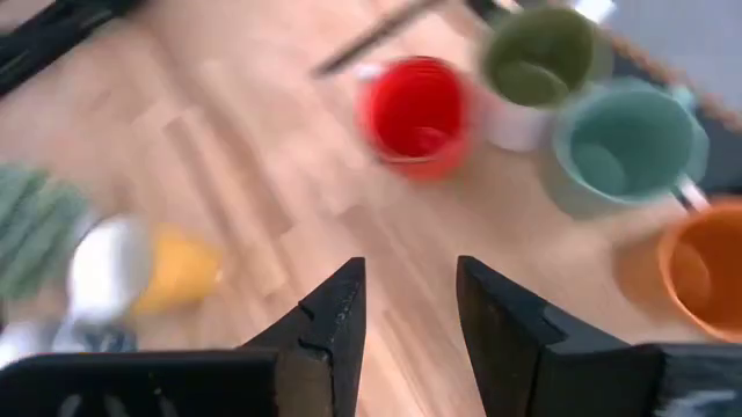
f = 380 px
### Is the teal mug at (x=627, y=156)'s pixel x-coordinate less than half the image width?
no

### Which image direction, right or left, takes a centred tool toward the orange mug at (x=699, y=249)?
right

